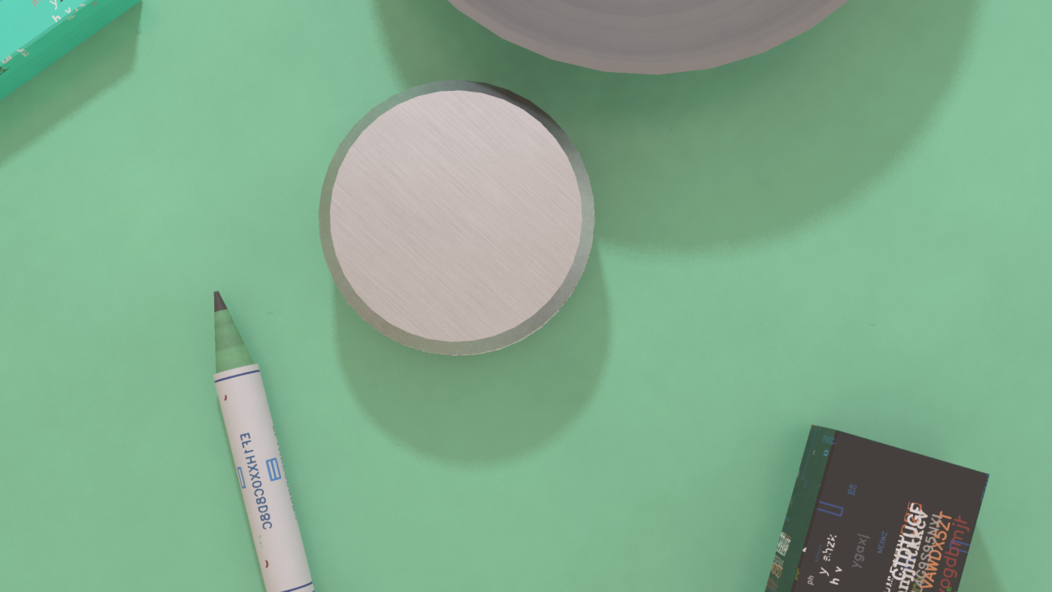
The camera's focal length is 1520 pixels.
Can you tell how far the spot at column 956, row 494 is from the camera (cm)? Number only. -> 45.4
How far is the spot at column 113, row 222 from where the picture was taken (cm)? Number only. -> 49.8
the camera and the can @ column 456, row 217 more than 80 centimeters apart? Yes or no? -> no
What's the depth to the spot at column 456, row 170 (cm)? Number only. -> 46.4
